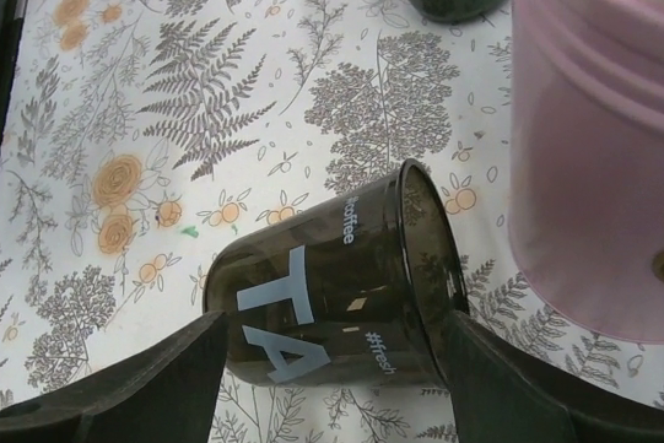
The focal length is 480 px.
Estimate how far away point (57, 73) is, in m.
0.392
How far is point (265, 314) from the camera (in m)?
0.166
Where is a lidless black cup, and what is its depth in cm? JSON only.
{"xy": [335, 295], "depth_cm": 15.0}
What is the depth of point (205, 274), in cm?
27.0
